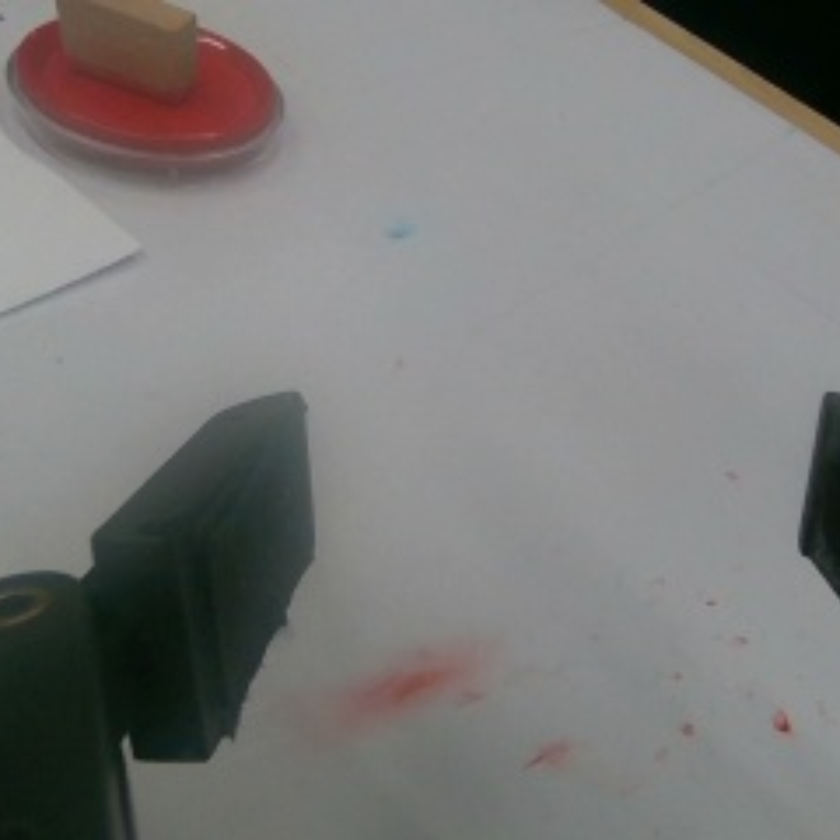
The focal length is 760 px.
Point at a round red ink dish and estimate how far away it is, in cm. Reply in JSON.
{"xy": [89, 117], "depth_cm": 21.9}
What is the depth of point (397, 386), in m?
0.207
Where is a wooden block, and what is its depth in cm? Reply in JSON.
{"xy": [127, 36], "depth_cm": 22.2}
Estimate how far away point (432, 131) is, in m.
0.297
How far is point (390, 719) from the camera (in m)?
0.150
